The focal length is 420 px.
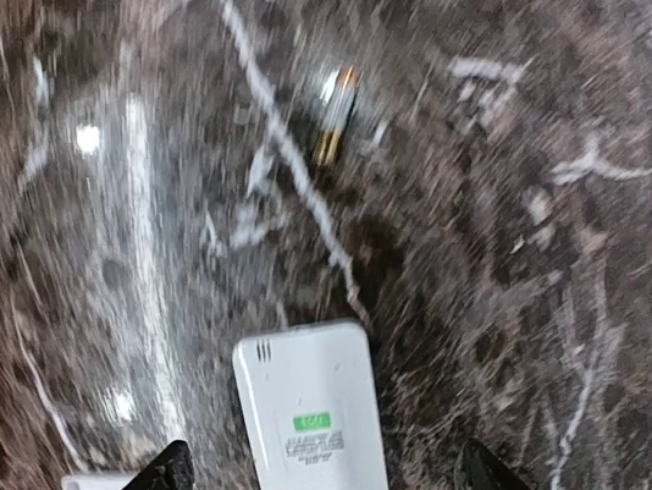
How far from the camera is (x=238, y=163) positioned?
18.1cm

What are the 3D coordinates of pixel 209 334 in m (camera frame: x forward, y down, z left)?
(0.178, 0.039, 0.052)

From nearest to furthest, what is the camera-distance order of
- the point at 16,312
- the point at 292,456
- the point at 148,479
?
1. the point at 148,479
2. the point at 292,456
3. the point at 16,312

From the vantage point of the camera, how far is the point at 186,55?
0.604 ft

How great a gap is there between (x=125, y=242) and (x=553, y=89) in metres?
0.225

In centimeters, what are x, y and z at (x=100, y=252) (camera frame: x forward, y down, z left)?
(17.9, 0.3, 10.7)

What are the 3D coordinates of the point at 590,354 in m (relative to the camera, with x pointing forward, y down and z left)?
(0.177, 0.055, -0.133)

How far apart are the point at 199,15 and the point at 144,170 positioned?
85 millimetres

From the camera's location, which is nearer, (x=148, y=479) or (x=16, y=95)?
(x=148, y=479)

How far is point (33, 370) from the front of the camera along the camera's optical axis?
176mm

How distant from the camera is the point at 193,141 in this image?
182mm

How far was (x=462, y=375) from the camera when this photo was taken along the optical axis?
17.7cm

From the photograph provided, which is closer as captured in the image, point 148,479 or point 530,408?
point 148,479

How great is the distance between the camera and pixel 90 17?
0.186m

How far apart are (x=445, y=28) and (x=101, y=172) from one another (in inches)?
7.21

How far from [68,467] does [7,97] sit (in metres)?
0.210

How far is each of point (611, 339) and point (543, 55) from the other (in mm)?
151

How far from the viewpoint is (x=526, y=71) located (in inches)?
7.25

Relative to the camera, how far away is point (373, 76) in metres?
0.184

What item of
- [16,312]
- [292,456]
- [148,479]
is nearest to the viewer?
[148,479]

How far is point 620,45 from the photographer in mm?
186

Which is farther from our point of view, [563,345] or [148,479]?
[563,345]

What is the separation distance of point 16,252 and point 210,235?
112mm
